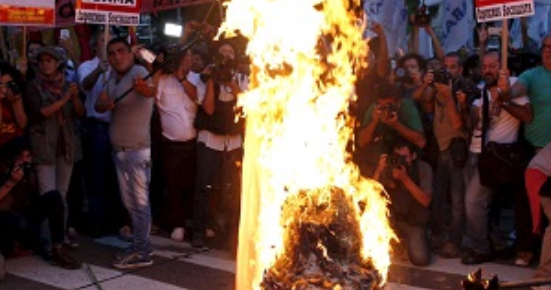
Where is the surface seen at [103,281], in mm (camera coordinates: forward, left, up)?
(6733, 1653, -1312)

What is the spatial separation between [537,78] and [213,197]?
153 inches

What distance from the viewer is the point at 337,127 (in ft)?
14.0

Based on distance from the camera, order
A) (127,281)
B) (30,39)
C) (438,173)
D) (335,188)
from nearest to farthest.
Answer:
(335,188), (127,281), (438,173), (30,39)

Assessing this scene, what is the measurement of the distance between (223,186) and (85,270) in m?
1.91

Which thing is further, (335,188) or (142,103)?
(142,103)

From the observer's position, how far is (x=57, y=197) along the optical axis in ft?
24.5

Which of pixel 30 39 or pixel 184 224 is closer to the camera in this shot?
pixel 184 224

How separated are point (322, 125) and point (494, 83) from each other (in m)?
4.18

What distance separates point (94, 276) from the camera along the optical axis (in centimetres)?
688

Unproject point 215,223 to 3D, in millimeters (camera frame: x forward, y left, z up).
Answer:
(8266, 709, -922)

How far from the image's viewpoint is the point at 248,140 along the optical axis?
439 centimetres

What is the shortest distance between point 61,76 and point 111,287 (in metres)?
2.55

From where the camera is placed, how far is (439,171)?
8076mm

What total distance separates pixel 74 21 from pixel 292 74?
220 inches

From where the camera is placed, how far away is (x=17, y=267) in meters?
7.19

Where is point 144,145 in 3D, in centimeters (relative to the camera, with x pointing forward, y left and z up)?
(712, 135, -1)

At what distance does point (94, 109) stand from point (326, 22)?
3958mm

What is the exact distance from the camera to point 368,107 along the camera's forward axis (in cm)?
809

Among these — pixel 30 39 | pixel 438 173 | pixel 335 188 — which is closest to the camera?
pixel 335 188

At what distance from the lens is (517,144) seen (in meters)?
7.34

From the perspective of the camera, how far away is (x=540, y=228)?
713cm
